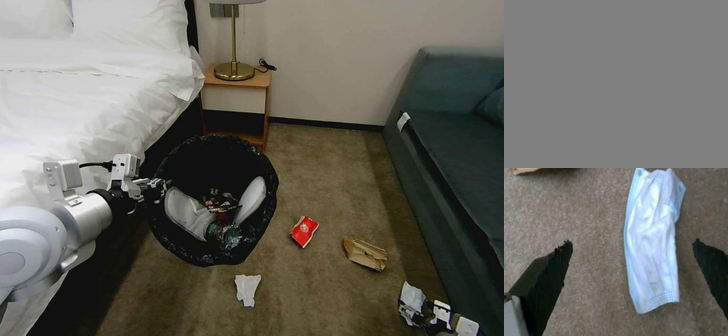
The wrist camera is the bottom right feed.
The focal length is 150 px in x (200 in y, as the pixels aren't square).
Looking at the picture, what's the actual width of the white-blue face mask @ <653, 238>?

63mm

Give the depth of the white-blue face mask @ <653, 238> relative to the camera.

About 177mm from the camera.

